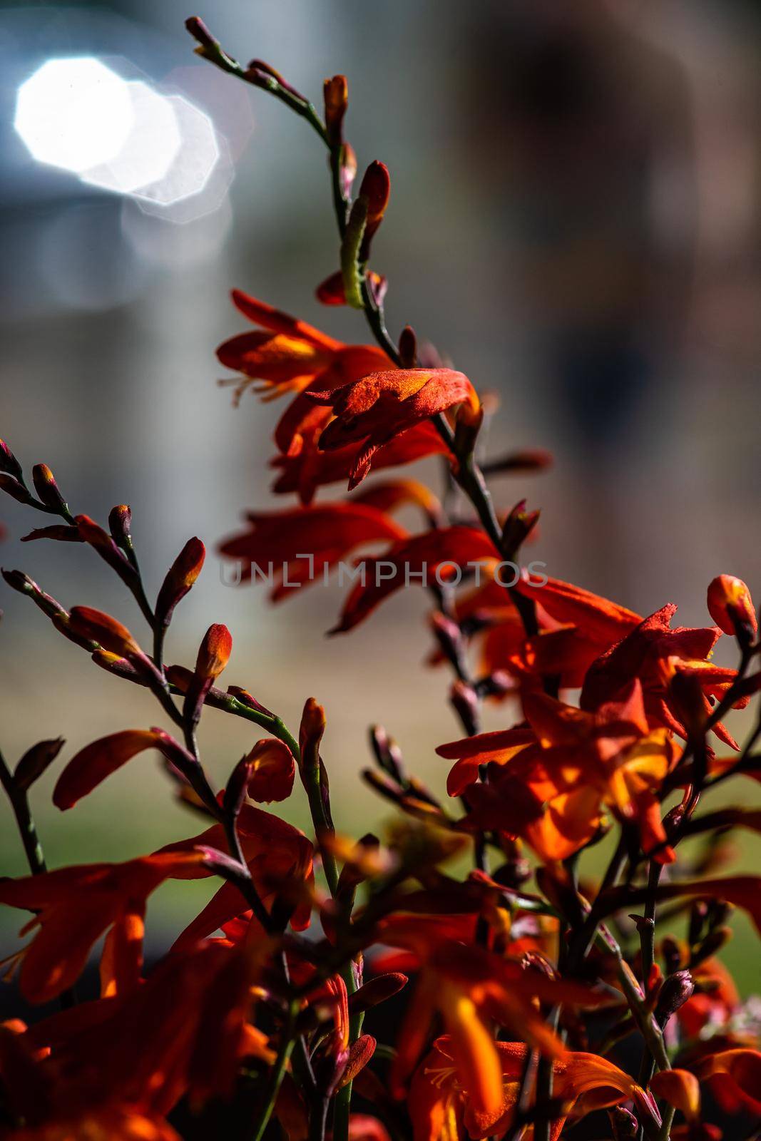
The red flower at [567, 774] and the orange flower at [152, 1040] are 7.9 cm apart.
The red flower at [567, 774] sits 24.0 cm from the camera.
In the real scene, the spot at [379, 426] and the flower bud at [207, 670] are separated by 6.2 cm, point to point.
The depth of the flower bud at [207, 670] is 25.6 cm.
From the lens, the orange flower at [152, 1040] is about 22.6 cm away.
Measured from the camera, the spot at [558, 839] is 24.0 cm away.
